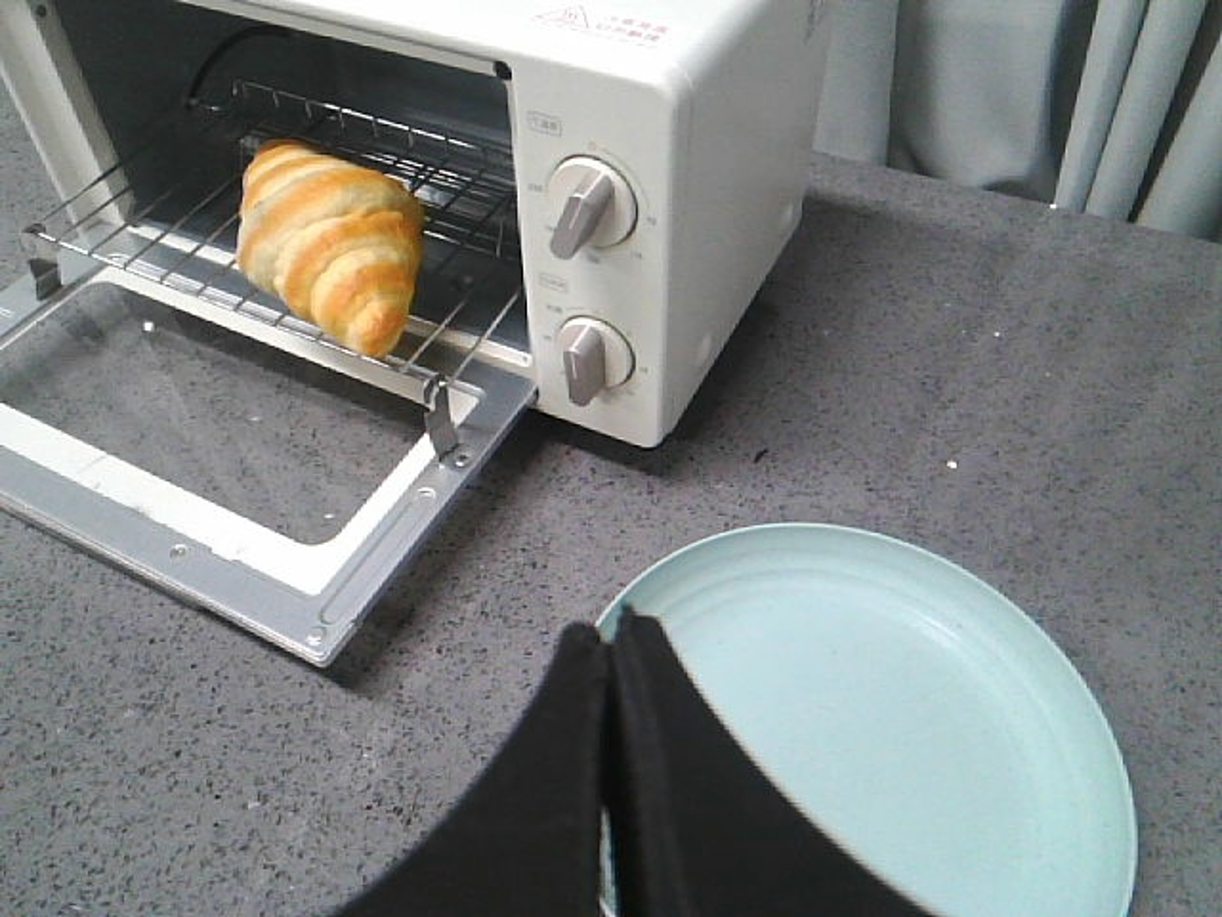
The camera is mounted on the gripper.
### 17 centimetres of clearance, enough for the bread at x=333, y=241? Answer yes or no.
Yes

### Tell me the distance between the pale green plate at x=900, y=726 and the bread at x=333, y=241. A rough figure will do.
The estimated distance from the bread at x=333, y=241 to the pale green plate at x=900, y=726 is 30 centimetres.

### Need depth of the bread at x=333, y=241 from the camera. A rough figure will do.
The bread at x=333, y=241 sits 39 centimetres from the camera.

